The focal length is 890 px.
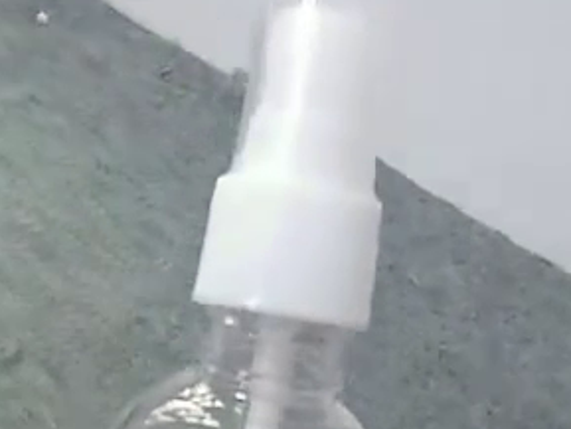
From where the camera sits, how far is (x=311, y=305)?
0.11 meters

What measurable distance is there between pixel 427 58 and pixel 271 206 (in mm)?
536

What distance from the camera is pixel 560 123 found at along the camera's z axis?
1.943ft

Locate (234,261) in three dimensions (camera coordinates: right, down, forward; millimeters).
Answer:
(-7, 6, 113)

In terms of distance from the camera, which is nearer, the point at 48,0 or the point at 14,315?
the point at 14,315

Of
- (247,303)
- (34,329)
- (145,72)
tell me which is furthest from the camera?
(145,72)

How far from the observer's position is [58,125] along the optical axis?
1.979 feet

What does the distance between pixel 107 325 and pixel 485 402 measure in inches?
8.90

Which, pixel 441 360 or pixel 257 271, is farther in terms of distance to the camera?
pixel 441 360

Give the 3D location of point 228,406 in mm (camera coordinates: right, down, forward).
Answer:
(-8, 25, 116)

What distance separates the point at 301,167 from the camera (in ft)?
0.37

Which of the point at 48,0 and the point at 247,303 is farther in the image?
the point at 48,0

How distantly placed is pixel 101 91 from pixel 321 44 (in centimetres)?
54.6

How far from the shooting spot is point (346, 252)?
114mm

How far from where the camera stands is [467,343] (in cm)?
56.0

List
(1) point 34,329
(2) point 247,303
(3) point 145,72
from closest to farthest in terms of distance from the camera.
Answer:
(2) point 247,303 < (1) point 34,329 < (3) point 145,72

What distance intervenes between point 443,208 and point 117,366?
0.29m

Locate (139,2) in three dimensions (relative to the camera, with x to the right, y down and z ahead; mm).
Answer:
(-120, -172, 749)

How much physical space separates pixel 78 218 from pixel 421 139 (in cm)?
26.0

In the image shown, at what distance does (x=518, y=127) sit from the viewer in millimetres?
610

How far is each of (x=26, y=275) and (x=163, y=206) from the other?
10.4 centimetres

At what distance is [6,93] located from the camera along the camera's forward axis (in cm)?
62.1

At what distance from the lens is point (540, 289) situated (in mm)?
605
